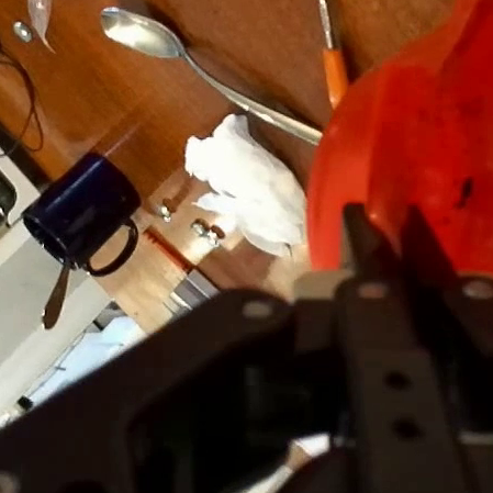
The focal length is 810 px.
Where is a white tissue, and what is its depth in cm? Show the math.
Pixel: (260, 197)
Opposite edges: (204, 140), (291, 246)
Span in the image = √((291 - 204)² + (246 - 140)²) = 137 px
Physical span ≈ 10.8 cm
Distance = focal length × physical span / span in the image = 810 × 10.8 / 137 = 63.9 cm
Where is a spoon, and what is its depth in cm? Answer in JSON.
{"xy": [133, 30], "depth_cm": 57.1}
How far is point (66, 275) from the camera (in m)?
0.82
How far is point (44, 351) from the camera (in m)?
1.99
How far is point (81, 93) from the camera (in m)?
0.77
